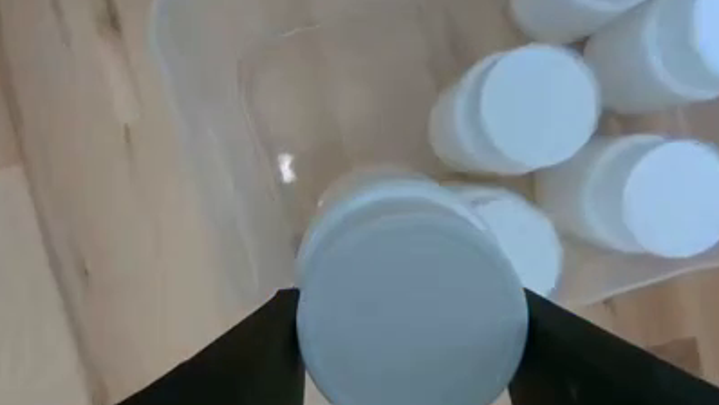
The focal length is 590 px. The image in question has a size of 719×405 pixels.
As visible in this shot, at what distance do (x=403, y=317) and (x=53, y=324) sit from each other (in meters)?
0.21

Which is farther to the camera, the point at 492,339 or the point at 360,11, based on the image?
the point at 360,11

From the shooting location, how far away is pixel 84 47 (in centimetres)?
23.9

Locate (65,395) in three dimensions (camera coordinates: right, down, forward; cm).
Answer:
(-12.6, 8.2, 24.7)

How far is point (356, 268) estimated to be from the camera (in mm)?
86

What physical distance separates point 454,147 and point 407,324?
12.3cm

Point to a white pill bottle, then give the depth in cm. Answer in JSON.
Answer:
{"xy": [410, 317], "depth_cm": 8.8}

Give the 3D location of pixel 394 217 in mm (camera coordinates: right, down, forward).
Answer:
(5, 2, 86)

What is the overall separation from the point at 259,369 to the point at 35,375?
0.22 m

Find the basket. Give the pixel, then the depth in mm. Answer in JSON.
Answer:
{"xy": [194, 82], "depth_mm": 241}

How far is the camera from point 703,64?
17.3 centimetres

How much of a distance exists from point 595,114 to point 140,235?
18.1cm

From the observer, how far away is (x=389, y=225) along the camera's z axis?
0.282 ft

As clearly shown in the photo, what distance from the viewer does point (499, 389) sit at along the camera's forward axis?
0.09m

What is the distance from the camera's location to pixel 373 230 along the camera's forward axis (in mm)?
86

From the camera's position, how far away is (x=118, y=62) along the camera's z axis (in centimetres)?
24.0

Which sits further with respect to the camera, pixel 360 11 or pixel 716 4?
pixel 360 11

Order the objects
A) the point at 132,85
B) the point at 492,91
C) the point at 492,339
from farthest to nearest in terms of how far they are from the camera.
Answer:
the point at 132,85 → the point at 492,91 → the point at 492,339

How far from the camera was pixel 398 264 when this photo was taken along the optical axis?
8.7 centimetres
